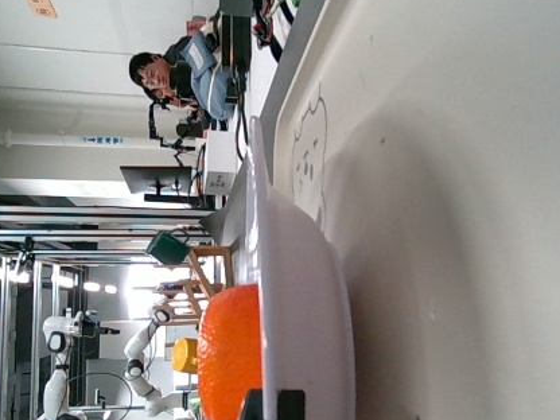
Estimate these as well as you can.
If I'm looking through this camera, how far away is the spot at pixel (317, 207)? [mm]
Around 304 mm.
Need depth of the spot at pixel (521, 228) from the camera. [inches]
Around 4.4 in.
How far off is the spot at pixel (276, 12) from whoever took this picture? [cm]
Around 50.5 cm.
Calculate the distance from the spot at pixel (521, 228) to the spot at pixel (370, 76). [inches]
Around 4.8 in.
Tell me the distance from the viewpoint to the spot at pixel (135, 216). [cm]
Around 141.8 cm.
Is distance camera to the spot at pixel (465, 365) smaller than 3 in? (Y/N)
N.
